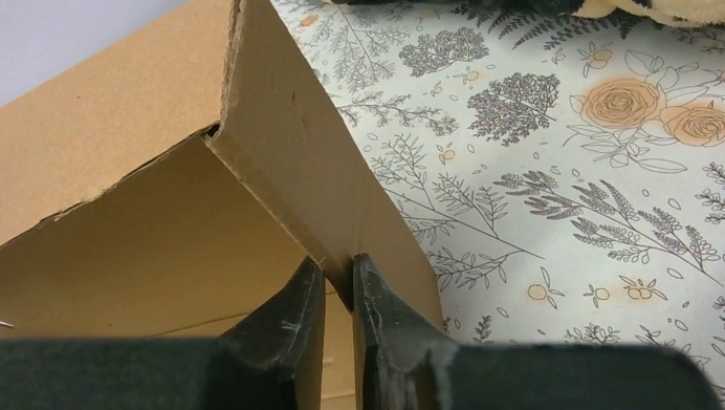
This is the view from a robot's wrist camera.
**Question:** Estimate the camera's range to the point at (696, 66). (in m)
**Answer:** 0.260 metres

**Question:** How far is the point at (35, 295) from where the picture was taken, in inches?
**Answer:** 9.6 inches

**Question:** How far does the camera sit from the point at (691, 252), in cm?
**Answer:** 20.7 centimetres

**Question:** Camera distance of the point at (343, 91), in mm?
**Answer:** 380 millimetres

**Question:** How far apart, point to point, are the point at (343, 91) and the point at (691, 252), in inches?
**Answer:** 10.4 inches

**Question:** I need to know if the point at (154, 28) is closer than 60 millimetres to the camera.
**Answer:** No

